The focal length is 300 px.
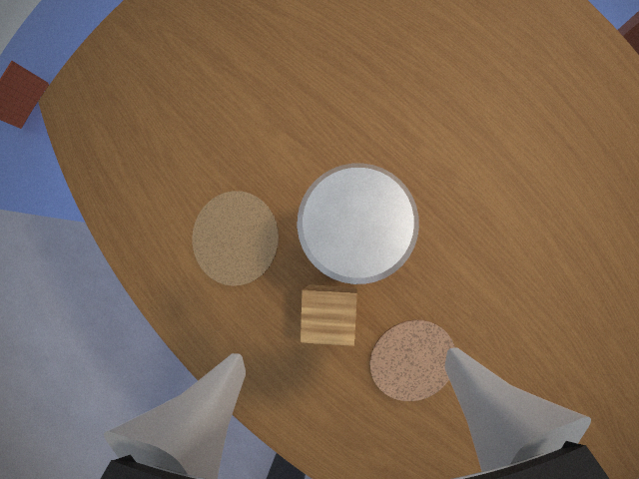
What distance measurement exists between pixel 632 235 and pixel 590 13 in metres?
0.398

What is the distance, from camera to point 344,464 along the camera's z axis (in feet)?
0.893

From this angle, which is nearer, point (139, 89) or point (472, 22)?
point (472, 22)

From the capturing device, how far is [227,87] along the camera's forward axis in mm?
310

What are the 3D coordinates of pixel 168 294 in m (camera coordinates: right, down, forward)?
(-0.168, 0.060, 0.303)

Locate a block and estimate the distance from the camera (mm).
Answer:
(328, 314), 239 mm

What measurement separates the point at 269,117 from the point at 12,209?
243.5cm

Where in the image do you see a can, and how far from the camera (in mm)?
[357, 224], 176 mm

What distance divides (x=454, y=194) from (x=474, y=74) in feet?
0.501

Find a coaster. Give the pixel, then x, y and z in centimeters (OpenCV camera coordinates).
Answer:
(410, 360), at (8.6, 11.8, 26.8)

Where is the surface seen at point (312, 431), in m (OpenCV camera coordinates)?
(-0.013, 0.204, 0.278)

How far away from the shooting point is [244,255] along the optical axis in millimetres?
291

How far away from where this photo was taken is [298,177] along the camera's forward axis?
29.4cm

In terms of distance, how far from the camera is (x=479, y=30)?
282 mm

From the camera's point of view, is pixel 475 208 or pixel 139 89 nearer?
pixel 475 208

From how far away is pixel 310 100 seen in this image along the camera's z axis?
0.977ft

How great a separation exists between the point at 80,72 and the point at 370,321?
1.933 ft

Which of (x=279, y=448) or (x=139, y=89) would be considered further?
(x=139, y=89)

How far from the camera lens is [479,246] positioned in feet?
0.888

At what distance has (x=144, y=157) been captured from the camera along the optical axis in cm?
31.7
